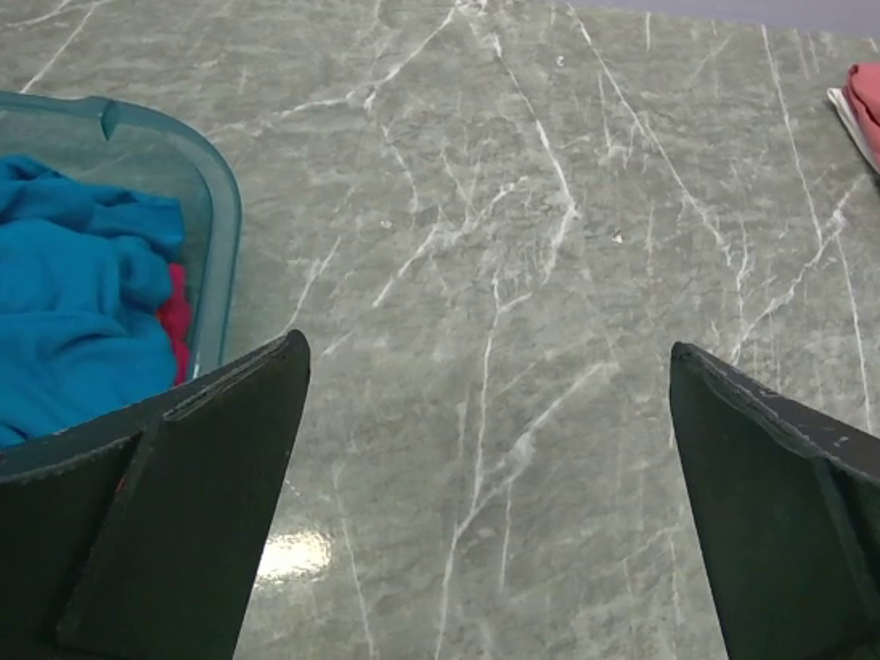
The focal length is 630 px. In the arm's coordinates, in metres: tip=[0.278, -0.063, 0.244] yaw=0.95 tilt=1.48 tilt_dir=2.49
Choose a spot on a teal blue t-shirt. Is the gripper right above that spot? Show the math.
Teal blue t-shirt: at (73, 293)
Where the gripper would land: (389, 543)
Offset right in the image ≈ -0.150 m
Offset up in the image ≈ 0.069 m
Image right, in the arm's axes = (cos(yaw), sin(yaw)) = (cos(0.95), sin(0.95)) = (0.582, 0.813)
Image up, in the arm's axes = (-sin(yaw), cos(yaw)) = (-0.813, 0.582)
Move = offset right * image right + offset up * image up = -0.150 * (0.582, 0.813) + 0.069 * (-0.813, 0.582) = (-0.143, -0.082) m
New position = tip + move = (0.278, -0.063) + (-0.143, -0.082) = (0.135, -0.145) m
Length of the move = sqrt((-0.143)^2 + (-0.082)^2) = 0.165 m
Lined up (within 0.02 m)? 0.165 >= 0.02, so no
